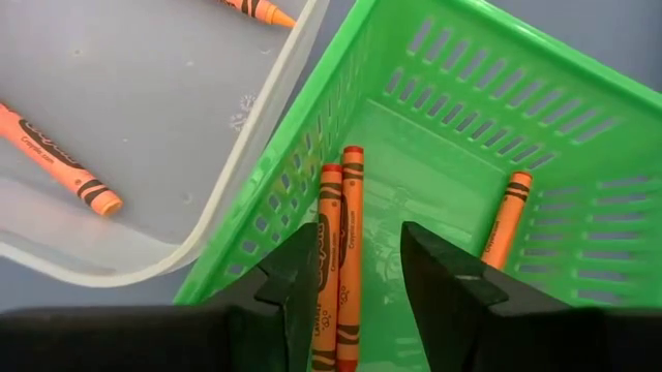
Q: For this photo, is the green bin at (467, 134) or the surface at (338, 102) closer to the camera?
A: The surface at (338, 102).
Q: The surface at (591, 225) vs the surface at (472, 279), which is nearer the lens?
A: The surface at (472, 279).
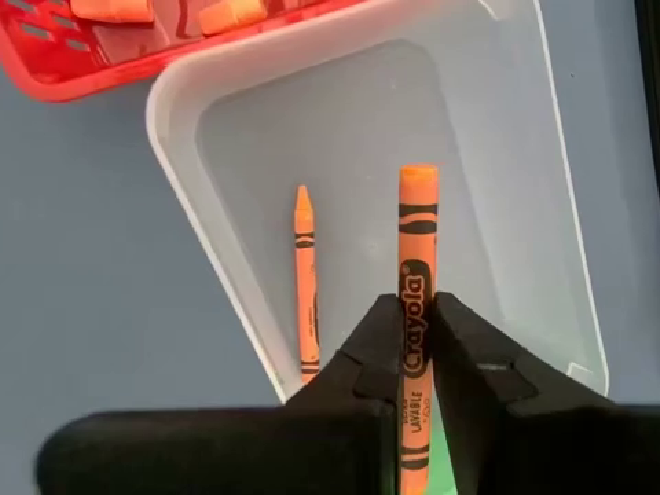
Q: For this photo, is the orange crayon at (417, 234) or the surface at (422, 32) closer to the camera?
A: The orange crayon at (417, 234).
Q: The surface at (495, 241) vs the surface at (656, 304), which is nearer the lens?
A: The surface at (495, 241).
